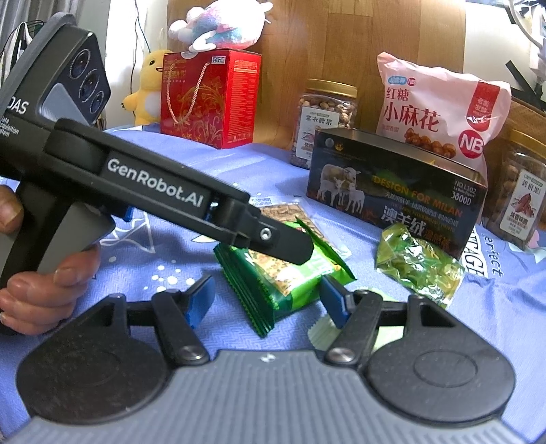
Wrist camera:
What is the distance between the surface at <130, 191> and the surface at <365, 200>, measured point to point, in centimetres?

24 centimetres

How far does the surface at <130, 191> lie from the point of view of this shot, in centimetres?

8 centimetres

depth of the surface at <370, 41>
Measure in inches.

14 inches

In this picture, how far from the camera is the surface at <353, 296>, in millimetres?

101 millimetres

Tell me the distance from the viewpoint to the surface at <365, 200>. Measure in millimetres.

263 millimetres

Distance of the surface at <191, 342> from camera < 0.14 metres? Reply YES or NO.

YES

